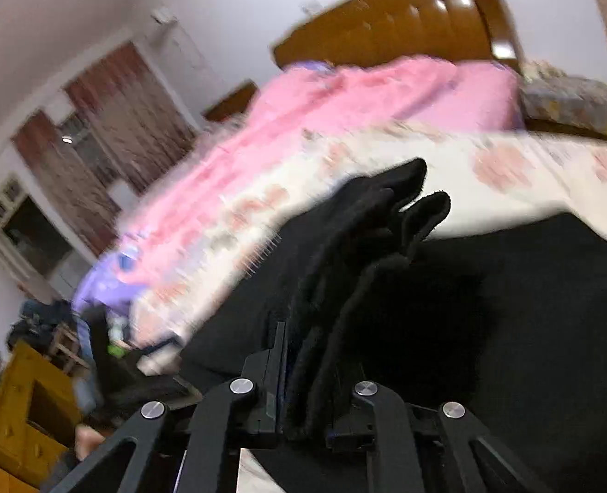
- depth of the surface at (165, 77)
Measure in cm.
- 324.9 cm
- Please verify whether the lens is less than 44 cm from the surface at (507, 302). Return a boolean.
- true
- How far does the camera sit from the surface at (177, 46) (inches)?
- 103.7 in
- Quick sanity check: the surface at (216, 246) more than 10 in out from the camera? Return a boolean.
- true
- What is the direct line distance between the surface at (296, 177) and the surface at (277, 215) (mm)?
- 134 mm
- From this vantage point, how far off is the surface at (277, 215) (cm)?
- 52.4 cm
